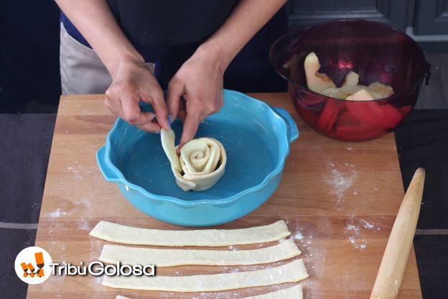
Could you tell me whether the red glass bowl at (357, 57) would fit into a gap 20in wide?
Yes

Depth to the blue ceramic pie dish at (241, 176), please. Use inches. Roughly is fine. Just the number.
51

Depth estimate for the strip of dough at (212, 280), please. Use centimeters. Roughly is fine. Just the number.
119

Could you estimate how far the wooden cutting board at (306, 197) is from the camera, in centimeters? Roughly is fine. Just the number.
129

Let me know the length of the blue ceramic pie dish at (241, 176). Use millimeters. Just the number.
302

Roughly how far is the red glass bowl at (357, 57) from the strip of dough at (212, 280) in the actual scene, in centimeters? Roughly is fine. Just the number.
48

